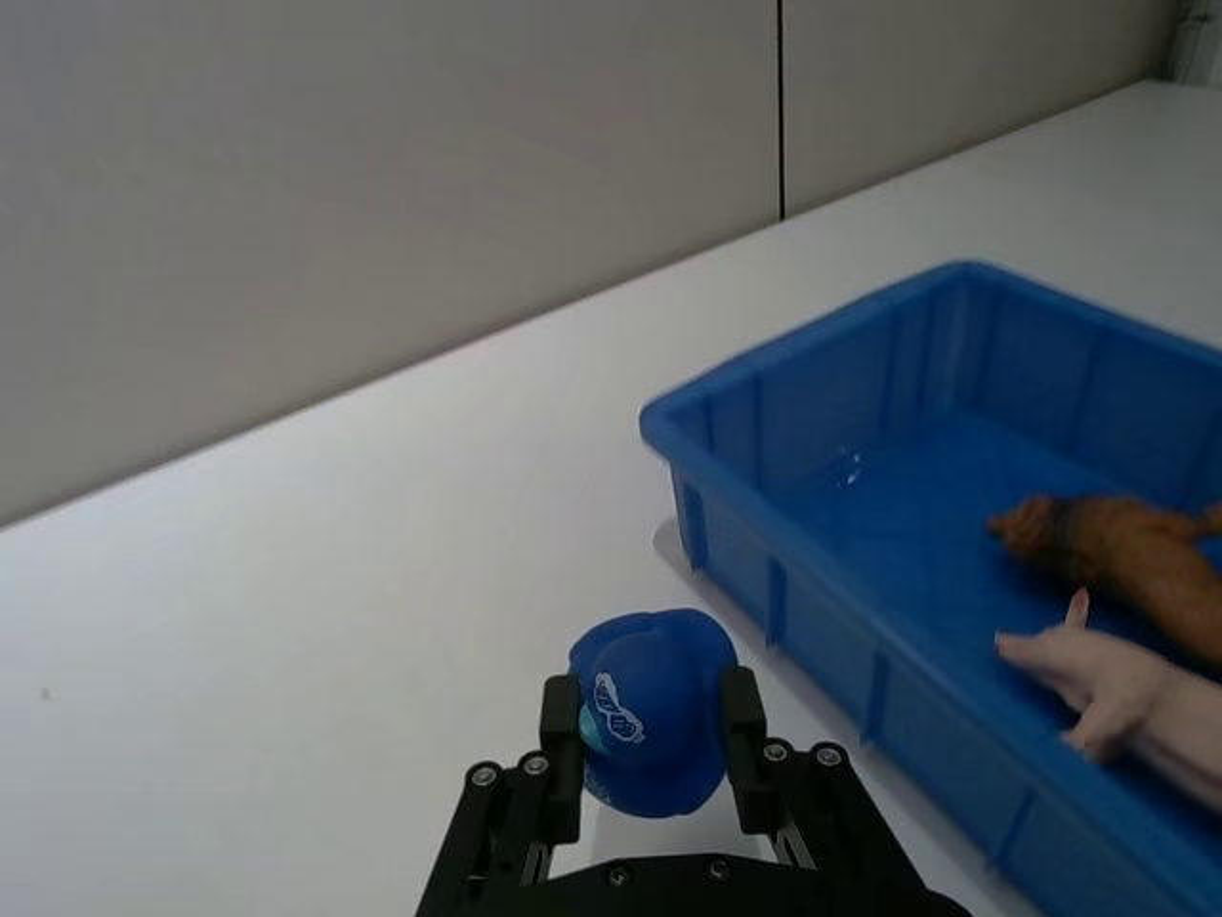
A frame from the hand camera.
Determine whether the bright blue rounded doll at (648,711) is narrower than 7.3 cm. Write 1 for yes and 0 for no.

1

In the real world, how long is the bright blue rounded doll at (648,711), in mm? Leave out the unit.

45

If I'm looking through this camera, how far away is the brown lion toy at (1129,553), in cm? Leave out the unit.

23.5

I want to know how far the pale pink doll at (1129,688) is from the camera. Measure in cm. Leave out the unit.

20.4

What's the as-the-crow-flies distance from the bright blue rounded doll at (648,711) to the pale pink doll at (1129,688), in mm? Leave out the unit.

141

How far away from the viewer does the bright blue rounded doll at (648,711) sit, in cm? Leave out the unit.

16.2

